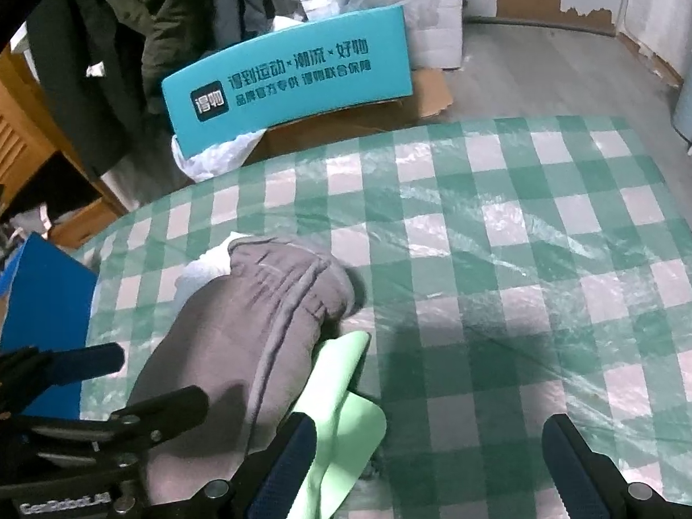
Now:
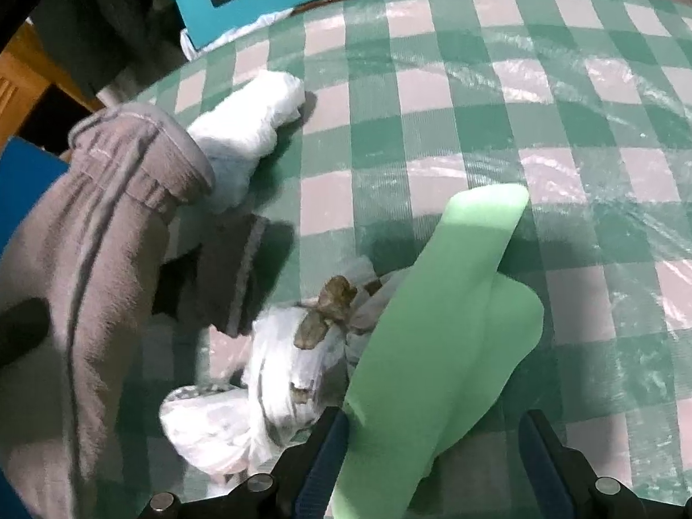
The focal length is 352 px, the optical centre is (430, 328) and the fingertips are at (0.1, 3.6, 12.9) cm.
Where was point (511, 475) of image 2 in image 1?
out of view
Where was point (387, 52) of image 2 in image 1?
[324, 211]
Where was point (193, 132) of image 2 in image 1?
[190, 270]
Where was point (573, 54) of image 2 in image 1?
[473, 203]
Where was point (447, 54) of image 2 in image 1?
[370, 212]
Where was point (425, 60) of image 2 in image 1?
[352, 220]
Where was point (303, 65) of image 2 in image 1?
[263, 217]
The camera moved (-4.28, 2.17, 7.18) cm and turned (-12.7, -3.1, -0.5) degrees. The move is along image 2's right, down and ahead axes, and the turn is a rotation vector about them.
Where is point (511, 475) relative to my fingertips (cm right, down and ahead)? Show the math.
In image 1: out of view, so can't triangulate
Estimated depth ≈ 13.7 cm
Right of the camera ≈ 3.5 cm
Down from the camera ≈ 6.2 cm
From the fingertips = (right, down, depth) - fingertips = (3.5, 6.2, 13.7) - (0.1, 3.6, 12.9) = (3.4, 2.6, 0.8) cm
Is that point where the fingertips would close? no
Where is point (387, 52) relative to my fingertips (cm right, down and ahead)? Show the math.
In image 1: (324, 211)
Lens distortion: too large to triangulate
Estimated depth ≈ 17.1 cm
Right of the camera ≈ -2.7 cm
Down from the camera ≈ -17.5 cm
From the fingertips = (right, down, depth) - fingertips = (-2.7, -17.5, 17.1) - (0.1, 3.6, 12.9) = (-2.8, -21.1, 4.2) cm
Is that point where the fingertips would close? no
